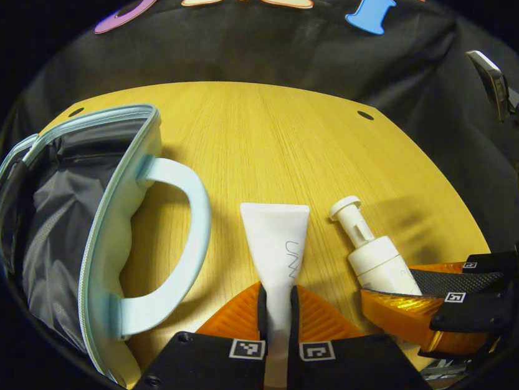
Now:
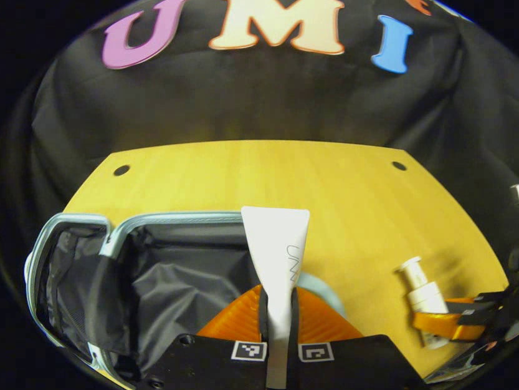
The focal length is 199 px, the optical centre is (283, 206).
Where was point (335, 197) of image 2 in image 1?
[274, 125]
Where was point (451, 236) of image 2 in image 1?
[425, 190]
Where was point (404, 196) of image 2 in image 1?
[365, 139]
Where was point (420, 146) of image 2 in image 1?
[396, 108]
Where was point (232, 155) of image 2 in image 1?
[179, 93]
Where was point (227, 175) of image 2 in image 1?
[165, 106]
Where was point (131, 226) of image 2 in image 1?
[50, 137]
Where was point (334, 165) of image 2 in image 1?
[286, 104]
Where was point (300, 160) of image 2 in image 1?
[249, 97]
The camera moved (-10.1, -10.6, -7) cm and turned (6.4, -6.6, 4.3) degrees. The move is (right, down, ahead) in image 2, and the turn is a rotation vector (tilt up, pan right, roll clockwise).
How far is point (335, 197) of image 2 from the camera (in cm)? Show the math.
Same point in image 1: (274, 125)
Lens distortion: too large to triangulate
Depth by eye ≈ 42.3 cm
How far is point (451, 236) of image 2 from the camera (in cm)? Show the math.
Same point in image 1: (425, 190)
Lens distortion: too large to triangulate
Depth by eye ≈ 35.2 cm
